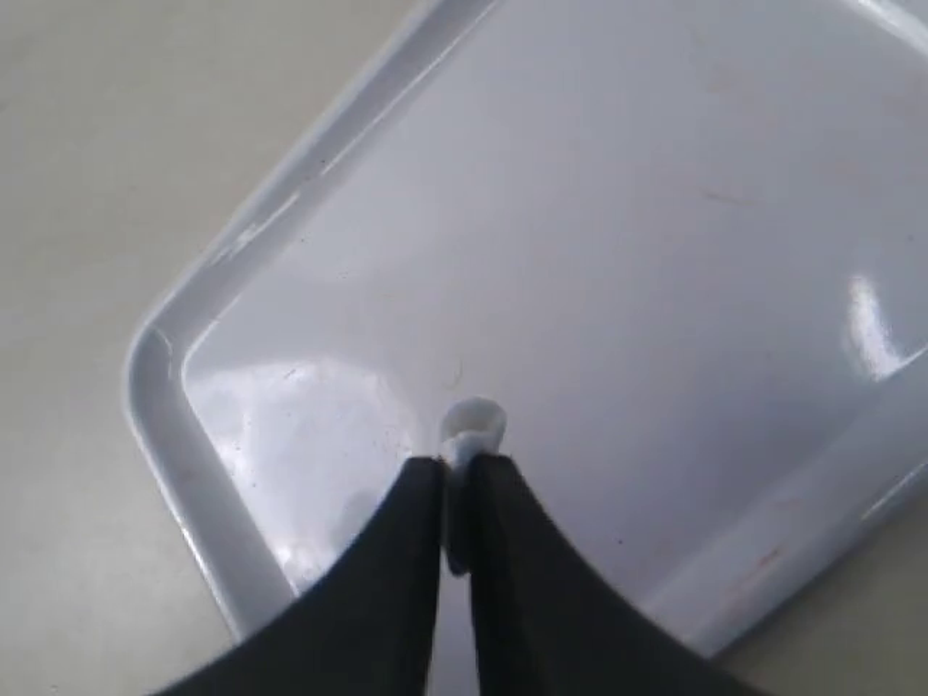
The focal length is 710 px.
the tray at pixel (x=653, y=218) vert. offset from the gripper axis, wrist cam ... up: 2.8 cm
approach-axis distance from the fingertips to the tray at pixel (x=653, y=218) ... 9.3 cm
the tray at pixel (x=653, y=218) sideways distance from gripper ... right: 5.5 cm
